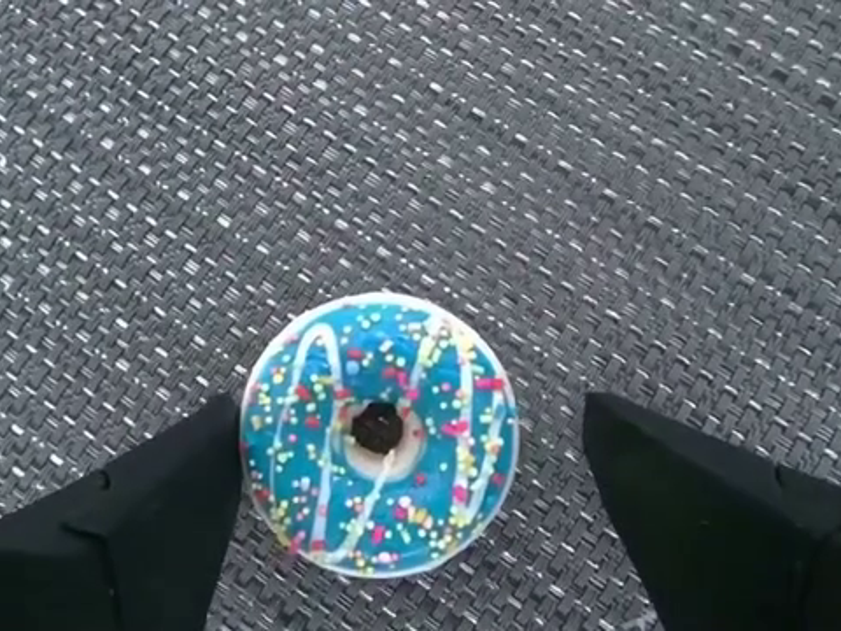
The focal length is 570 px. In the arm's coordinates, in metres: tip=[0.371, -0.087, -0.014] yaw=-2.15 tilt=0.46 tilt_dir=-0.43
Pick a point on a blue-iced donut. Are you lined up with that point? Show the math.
Blue-iced donut: pixel (379, 498)
Where the gripper would land: (423, 416)
Gap right in the picture ≈ -0.008 m
Gap up in the picture ≈ -0.012 m
Picture right, in the arm's axes = (cos(yaw), sin(yaw)) = (cos(-2.15), sin(-2.15)) = (-0.547, -0.837)
Picture up, in the arm's axes = (-sin(yaw), cos(yaw)) = (0.837, -0.547)
Move = gap right * picture right + gap up * picture up = -0.008 * (-0.547, -0.837) + (-0.012) * (0.837, -0.547) = (-0.006, 0.013) m
Goal = tip + move = (0.371, -0.087) + (-0.006, 0.013) = (0.365, -0.074) m
Length of the move = sqrt((-0.006)^2 + 0.013^2) = 0.014 m
Lined up (within 0.02 m)? 0.014 < 0.02, so yes
